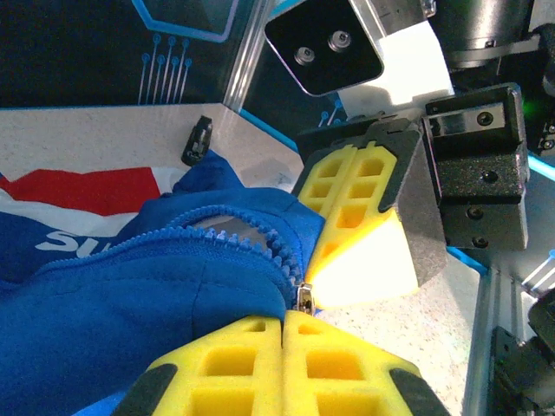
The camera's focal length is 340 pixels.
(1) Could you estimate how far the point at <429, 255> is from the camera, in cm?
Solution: Approx. 12.7 cm.
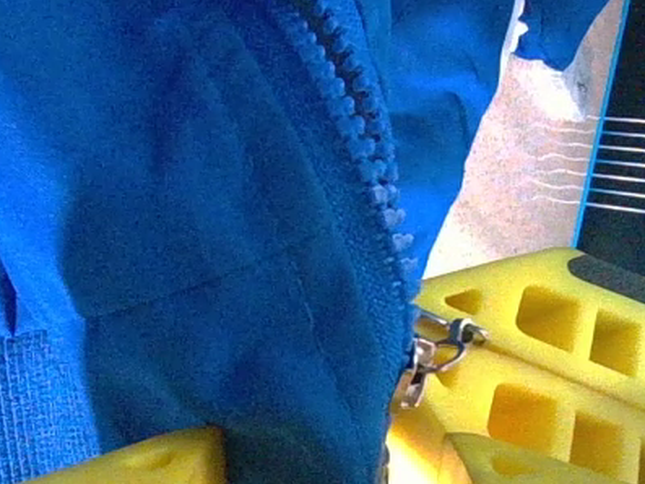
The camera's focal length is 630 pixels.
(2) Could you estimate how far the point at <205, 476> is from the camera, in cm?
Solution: Approx. 8.2 cm.
